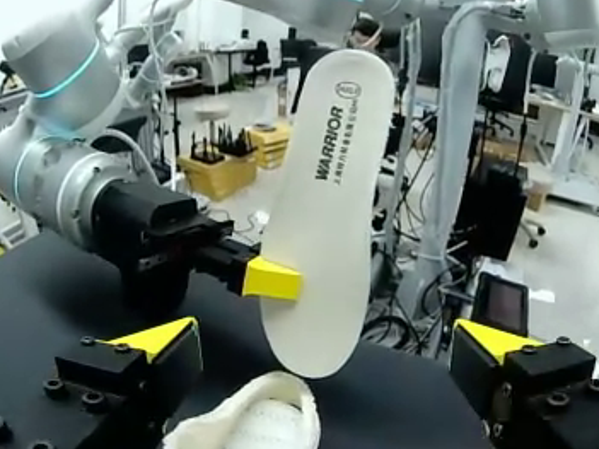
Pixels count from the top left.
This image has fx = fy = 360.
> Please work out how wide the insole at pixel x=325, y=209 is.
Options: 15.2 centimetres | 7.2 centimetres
7.2 centimetres
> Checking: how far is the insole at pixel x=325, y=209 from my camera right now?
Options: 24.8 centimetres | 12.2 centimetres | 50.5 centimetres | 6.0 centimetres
24.8 centimetres
